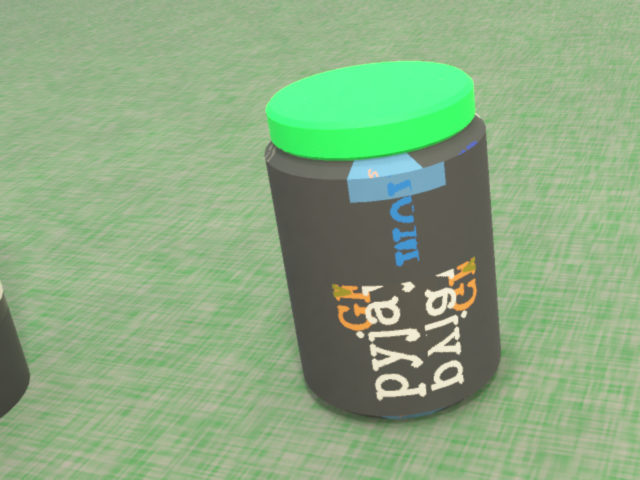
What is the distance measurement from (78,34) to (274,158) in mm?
1023

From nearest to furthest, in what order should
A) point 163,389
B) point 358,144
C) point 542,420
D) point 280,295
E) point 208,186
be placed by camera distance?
point 358,144, point 542,420, point 163,389, point 280,295, point 208,186

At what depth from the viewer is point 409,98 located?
1.123 ft

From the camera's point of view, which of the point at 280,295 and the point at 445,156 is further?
the point at 280,295

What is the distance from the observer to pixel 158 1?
1.456 meters

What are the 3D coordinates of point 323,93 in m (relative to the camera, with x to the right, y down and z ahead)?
(0.001, -0.058, 0.365)

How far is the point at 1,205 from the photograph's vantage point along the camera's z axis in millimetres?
690

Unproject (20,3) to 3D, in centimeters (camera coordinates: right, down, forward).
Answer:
(-54.3, -42.9, 165.8)

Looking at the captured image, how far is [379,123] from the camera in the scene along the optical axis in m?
0.325

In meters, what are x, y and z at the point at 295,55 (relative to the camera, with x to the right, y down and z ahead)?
(-0.027, -0.200, 0.993)

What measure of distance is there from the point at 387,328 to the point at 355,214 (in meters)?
0.050

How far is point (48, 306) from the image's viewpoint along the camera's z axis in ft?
1.718

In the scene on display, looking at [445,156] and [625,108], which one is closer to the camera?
[445,156]

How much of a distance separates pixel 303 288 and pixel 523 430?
0.341ft

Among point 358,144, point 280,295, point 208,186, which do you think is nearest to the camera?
point 358,144

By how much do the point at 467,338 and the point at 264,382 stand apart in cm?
10.3

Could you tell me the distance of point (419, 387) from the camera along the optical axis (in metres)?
0.368

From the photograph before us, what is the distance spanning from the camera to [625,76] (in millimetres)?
760

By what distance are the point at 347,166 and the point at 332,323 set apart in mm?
68

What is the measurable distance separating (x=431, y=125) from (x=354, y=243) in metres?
0.052

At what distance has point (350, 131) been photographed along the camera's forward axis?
327mm

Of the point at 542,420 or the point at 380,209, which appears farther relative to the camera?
the point at 542,420

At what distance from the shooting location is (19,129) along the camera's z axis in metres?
0.878
